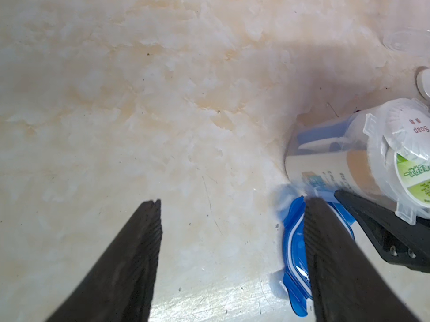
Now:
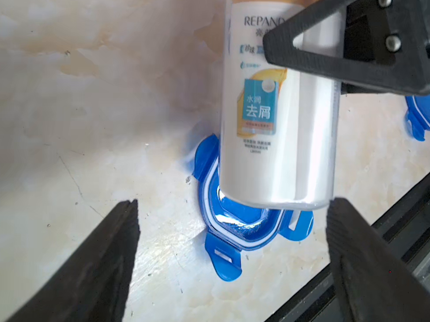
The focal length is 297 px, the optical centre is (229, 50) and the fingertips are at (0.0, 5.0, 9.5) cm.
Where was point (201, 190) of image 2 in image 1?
[286, 238]
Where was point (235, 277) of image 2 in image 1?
[303, 315]
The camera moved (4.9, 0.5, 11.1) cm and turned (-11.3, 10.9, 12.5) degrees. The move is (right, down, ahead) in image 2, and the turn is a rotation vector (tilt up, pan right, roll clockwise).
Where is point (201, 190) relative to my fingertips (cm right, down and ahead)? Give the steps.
In image 1: (286, 238)
Lens distortion: small
Corrected for the turn = (286, 238) rotated by (11.3, -10.9, -12.5) degrees = (255, 152)
Disparity in x = 255 − 201 = 54 px
Pixels from centre = 255 − 229 = 26 px
Depth = (focal length × move right − pixels from centre × move ahead) ÷ disparity = (297 × 4.9 − 26 × 11.1) ÷ 54 = (1455.3 − 288.6) ÷ 54 = 1166.7 ÷ 54 = 21.6 cm
Right of the camera ≈ -2.0 cm
Down from the camera ≈ 9.6 cm
Offset = (right, down, depth) − fingertips = (-2.0, 9.6, 21.6) − (0.0, 5.0, 9.5) = (-2.0, 4.6, 12.1) cm
Would the fingertips close on that exact spot? no
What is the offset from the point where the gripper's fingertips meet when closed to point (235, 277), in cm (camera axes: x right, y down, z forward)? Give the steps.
In image 1: (303, 315)
Lens distortion: small
Corrected for the turn = (303, 315) rotated by (11.3, -10.9, -12.5) degrees = (280, 205)
Disparity in y = 205 − 277 = -72 px
Pixels from centre = 205 − 50 = 155 px
Depth = (focal length × move down − pixels from centre × move ahead) ÷ disparity = (297 × 0.5 − 155 × 11.1) ÷ (-72) = (148.5 − 1720.5) ÷ (-72) = -1572 ÷ (-72) = 21.8 cm
Right of the camera ≈ 0.4 cm
Down from the camera ≈ 15.7 cm
Offset = (right, down, depth) − fingertips = (0.4, 15.7, 21.8) − (0.0, 5.0, 9.5) = (0.4, 10.7, 12.3) cm
Would the fingertips close on that exact spot? no
